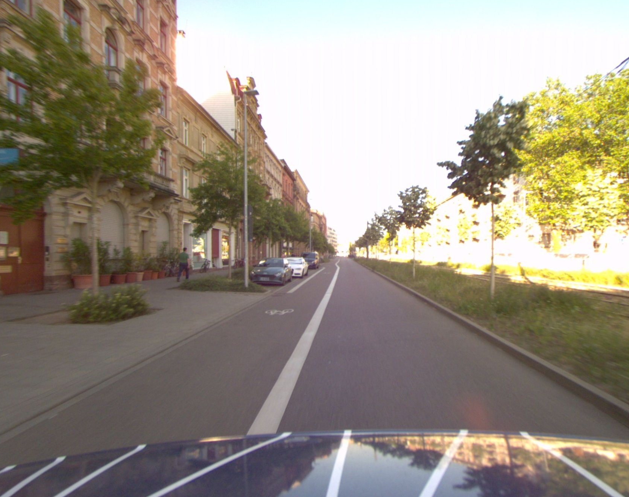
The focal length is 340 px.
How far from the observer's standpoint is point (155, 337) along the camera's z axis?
7.51 metres

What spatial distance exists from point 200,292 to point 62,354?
8.27 meters

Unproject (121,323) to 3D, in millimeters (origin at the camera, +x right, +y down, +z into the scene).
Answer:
(-4509, 1804, 8599)

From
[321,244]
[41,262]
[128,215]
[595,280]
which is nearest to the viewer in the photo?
[41,262]

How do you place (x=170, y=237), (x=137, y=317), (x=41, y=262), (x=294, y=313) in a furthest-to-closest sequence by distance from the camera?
(x=170, y=237), (x=41, y=262), (x=294, y=313), (x=137, y=317)

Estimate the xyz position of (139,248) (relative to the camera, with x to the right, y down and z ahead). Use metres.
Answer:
(-9.42, 0.02, 19.93)

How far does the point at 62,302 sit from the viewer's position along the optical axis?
1159cm

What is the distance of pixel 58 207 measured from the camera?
1427 centimetres

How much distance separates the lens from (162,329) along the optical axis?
8.21m

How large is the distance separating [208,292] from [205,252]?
14873 millimetres

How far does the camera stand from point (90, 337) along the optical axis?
7420 mm

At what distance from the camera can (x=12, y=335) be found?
7450mm

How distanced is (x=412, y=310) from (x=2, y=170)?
1092cm

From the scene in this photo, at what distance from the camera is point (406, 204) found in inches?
703

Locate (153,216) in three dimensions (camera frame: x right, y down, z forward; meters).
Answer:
(-8.74, -1.75, 20.04)

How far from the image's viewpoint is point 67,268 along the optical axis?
1426 cm

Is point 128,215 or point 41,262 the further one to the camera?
point 128,215

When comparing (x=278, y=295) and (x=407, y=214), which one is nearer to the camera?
(x=278, y=295)

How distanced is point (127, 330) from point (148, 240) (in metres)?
13.3

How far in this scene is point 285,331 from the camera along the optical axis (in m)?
7.78

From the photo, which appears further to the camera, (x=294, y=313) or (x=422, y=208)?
(x=422, y=208)

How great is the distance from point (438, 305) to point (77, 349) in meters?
8.64

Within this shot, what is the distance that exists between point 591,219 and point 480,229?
47.2 meters
